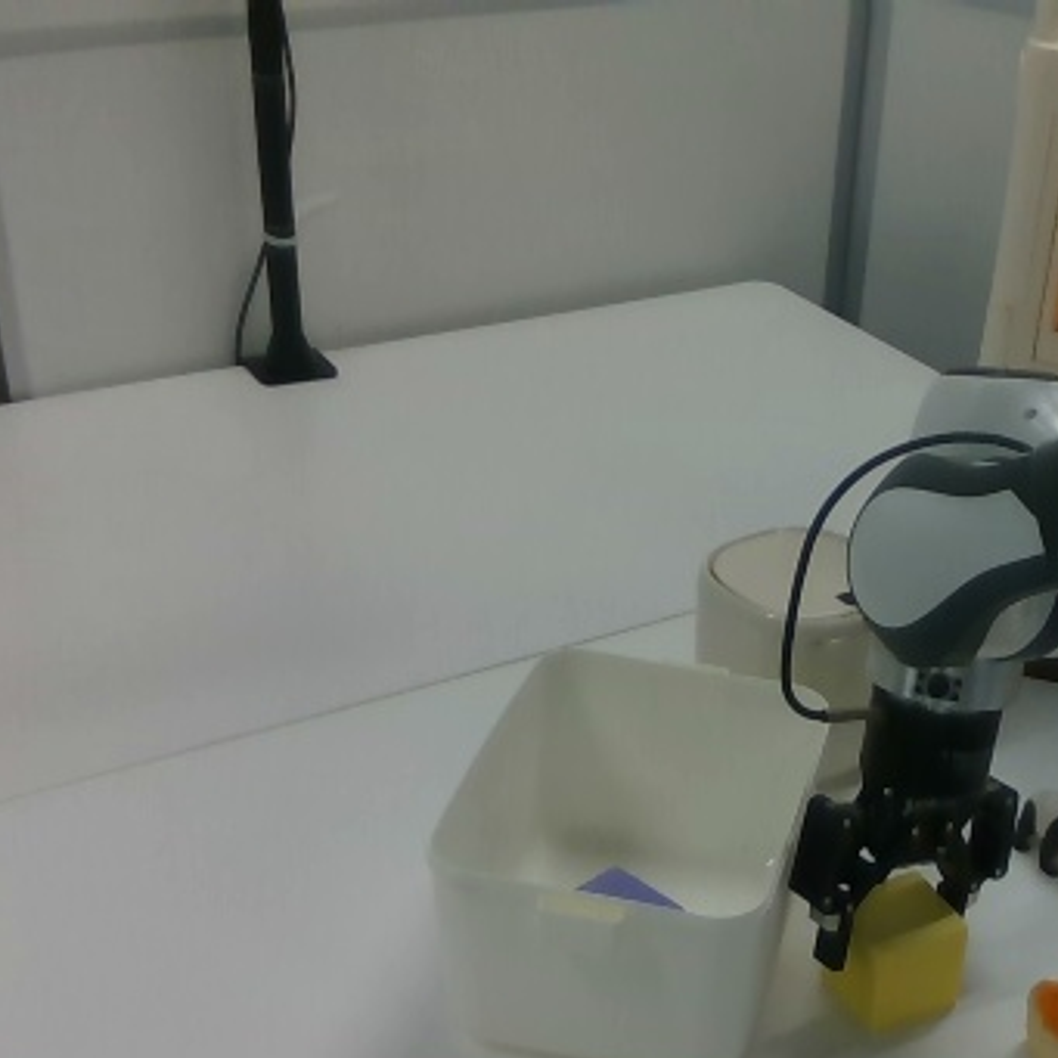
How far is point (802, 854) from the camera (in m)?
1.05
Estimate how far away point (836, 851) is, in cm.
103.8
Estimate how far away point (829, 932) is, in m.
1.07
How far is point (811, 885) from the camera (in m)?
1.05
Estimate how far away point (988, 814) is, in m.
1.11
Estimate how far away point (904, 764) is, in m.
1.03
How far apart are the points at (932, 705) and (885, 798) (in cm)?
6.1
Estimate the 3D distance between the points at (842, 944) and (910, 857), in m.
0.06
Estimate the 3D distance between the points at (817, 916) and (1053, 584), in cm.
31.9
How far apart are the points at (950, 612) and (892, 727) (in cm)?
18.2
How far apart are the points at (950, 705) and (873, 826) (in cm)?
8.2
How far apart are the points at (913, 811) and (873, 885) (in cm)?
4.8
